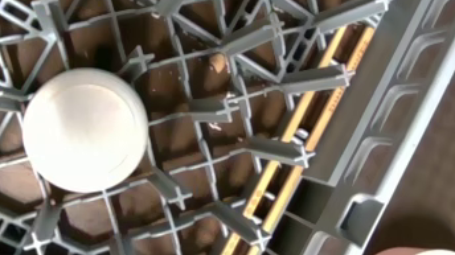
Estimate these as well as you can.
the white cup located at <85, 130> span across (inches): 2.2
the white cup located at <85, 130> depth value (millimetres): 196
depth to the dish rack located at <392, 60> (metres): 0.303
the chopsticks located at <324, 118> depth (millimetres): 326
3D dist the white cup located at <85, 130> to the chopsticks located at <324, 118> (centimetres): 19.7
